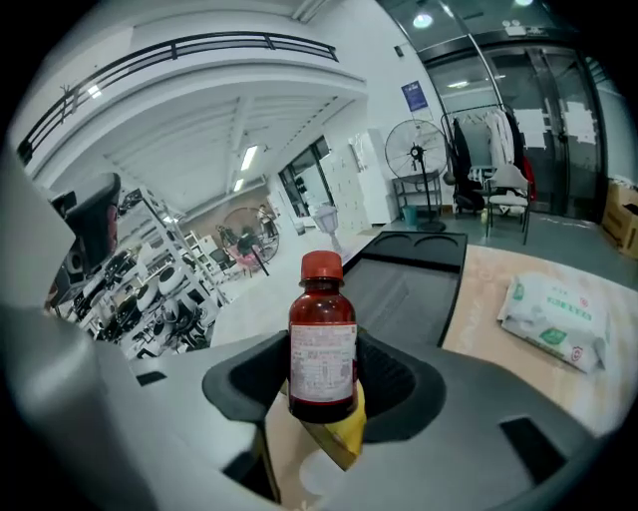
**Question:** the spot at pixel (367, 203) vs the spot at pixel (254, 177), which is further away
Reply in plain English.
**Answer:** I'd go with the spot at pixel (254, 177).

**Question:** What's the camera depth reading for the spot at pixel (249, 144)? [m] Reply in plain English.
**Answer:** The camera is 2.89 metres from the spot at pixel (249, 144).

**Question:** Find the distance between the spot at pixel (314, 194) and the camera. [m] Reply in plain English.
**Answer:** Its depth is about 5.13 metres.

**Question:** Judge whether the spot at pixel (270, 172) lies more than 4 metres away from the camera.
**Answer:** yes

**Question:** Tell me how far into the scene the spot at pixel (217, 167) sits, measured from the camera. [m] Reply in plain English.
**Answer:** 3.18 metres.

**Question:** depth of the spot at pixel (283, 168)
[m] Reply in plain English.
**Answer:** Approximately 5.32 metres.

